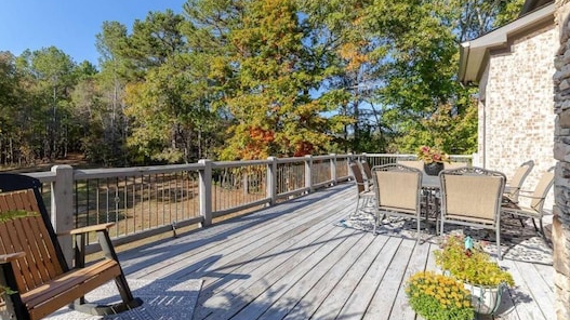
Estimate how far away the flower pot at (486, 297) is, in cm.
196.6
